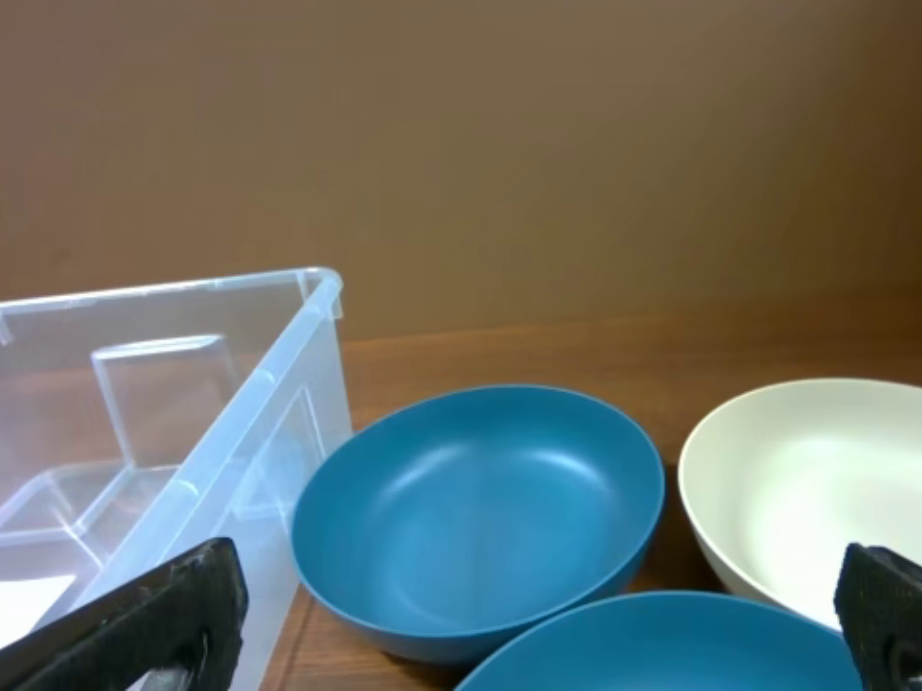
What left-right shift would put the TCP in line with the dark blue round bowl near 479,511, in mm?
49 mm to the left to line up with the dark blue round bowl near 479,511.
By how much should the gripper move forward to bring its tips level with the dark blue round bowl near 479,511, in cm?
Estimated 23.3 cm.
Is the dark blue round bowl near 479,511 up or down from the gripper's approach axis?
In gripper coordinates, pointing straight at the dark blue round bowl near 479,511 requires the gripper to move down.
